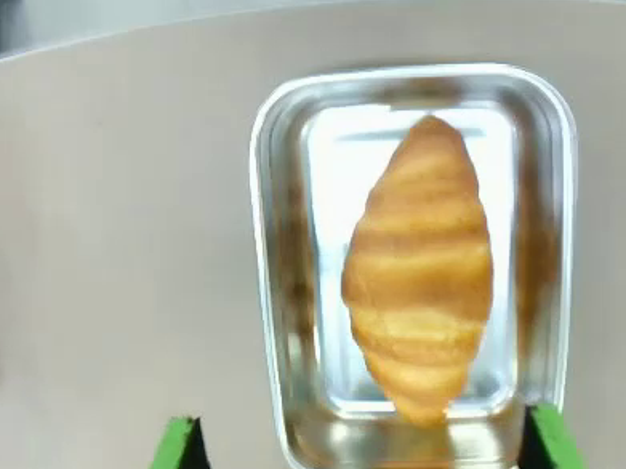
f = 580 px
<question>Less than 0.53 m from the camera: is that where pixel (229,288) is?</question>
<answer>Yes</answer>
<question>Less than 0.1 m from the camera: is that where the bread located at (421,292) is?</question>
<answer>No</answer>
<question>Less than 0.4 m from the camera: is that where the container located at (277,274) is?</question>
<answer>Yes</answer>
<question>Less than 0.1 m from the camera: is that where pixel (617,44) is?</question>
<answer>No</answer>
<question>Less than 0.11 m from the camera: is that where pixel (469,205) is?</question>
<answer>No</answer>
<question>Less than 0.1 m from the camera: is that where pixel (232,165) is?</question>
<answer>No</answer>
